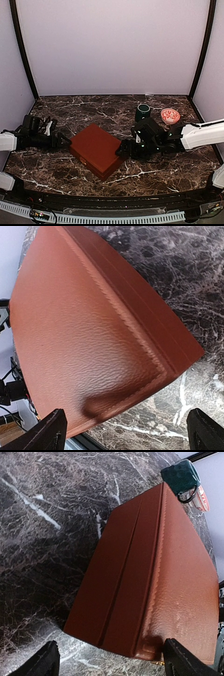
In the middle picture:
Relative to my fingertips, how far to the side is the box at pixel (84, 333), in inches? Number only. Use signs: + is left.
1.0
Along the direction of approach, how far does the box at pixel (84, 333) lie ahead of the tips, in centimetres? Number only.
2.4
